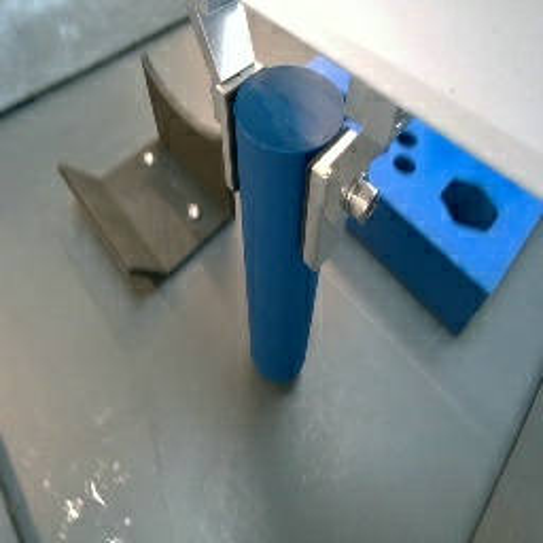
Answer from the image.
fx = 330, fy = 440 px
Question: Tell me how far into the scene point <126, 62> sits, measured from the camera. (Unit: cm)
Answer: 43.0 cm

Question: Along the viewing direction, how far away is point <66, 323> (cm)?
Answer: 26.6 cm

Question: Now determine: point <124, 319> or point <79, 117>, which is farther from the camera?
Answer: point <79, 117>

